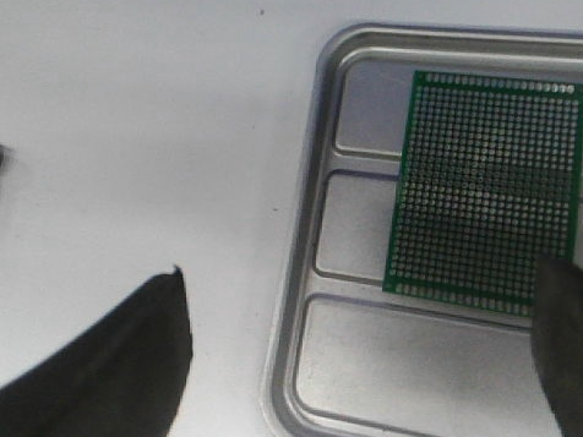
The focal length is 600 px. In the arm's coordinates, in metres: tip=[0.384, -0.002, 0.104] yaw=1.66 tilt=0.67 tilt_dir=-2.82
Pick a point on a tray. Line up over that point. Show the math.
Tray: at (375, 371)
Where the gripper would land: (413, 317)
Offset right in the picture ≈ -0.015 m
Offset up in the picture ≈ -0.017 m
Picture right, in the arm's axes = (cos(yaw), sin(yaw)) = (cos(1.66), sin(1.66)) = (-0.089, 0.996)
Picture up, in the arm's axes = (-sin(yaw), cos(yaw)) = (-0.996, -0.089)
Move = offset right × picture right + offset up × picture up = -0.015 × (-0.089, 0.996) + (-0.017) × (-0.996, -0.089) = (0.018, -0.013) m
New position = tip + move = (0.384, -0.002) + (0.018, -0.013) = (0.402, -0.015) m
Distance to move = √(0.018² + (-0.013)²) = 0.022 m
Lined up before the move (within 0.02 m)? 0.022 ≥ 0.02, so no
